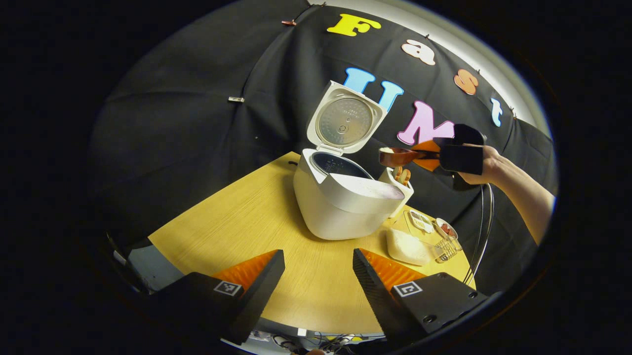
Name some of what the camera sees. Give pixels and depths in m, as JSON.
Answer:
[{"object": "desk", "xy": [256, 222], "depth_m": 0.347}, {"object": "open cooker", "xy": [345, 197], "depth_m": 0.283}]

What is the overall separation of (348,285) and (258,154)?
848mm

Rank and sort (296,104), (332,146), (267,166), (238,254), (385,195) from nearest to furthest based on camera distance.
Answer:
1. (238,254)
2. (385,195)
3. (332,146)
4. (267,166)
5. (296,104)

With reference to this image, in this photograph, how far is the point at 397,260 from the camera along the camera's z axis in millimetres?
379

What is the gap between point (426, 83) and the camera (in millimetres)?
555

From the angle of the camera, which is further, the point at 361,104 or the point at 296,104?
the point at 296,104

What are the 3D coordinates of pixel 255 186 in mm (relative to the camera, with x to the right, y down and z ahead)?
(-197, 20, 470)

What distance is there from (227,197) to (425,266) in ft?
2.24

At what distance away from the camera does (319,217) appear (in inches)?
12.79

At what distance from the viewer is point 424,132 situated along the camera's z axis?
2.252 feet

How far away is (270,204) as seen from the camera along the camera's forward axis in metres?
0.42

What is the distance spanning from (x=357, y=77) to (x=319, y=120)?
0.48 metres

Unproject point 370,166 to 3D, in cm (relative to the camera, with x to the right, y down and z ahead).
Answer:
(29.1, -8.5, 82.9)

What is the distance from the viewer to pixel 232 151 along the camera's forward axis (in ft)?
2.57

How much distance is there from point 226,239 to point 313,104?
748mm

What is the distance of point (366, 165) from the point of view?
828mm

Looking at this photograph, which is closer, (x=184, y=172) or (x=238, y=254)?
(x=238, y=254)

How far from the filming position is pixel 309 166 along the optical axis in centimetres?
38.7
